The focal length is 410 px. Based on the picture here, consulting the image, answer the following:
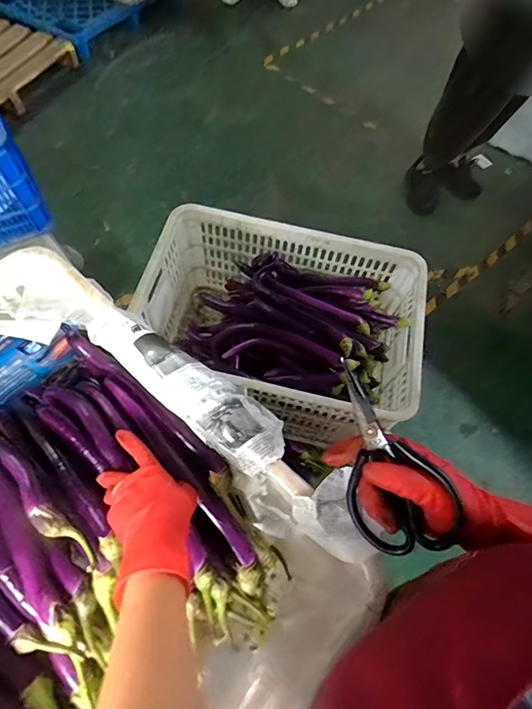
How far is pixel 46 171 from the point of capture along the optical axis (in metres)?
2.181

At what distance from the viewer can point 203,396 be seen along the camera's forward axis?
0.463 metres

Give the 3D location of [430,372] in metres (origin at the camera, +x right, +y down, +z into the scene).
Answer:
(0.557, 0.061, 1.379)

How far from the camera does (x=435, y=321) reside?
1.352 meters

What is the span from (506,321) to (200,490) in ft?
4.845

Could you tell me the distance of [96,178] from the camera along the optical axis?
88.04 inches

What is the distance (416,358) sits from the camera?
805mm

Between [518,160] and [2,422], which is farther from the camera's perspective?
[518,160]

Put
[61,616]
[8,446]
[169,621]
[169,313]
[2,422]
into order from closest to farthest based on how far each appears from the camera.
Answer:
[169,621] → [61,616] → [8,446] → [2,422] → [169,313]

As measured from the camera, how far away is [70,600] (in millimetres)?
448

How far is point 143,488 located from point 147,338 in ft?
0.575

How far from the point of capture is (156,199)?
225.5 centimetres

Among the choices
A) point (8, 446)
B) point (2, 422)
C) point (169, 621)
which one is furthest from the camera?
point (2, 422)

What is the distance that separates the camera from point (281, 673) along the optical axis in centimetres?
37.2

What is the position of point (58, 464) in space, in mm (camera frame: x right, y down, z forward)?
(-271, 144, 532)

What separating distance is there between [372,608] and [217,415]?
238mm

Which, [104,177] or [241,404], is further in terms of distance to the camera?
[104,177]

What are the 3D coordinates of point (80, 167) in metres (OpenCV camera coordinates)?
(-1.008, -1.017, 2.213)

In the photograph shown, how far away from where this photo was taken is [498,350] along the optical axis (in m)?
1.316

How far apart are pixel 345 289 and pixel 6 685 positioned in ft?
2.819

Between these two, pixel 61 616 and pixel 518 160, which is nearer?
pixel 61 616

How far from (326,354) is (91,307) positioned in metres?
0.495

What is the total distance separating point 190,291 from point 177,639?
985mm
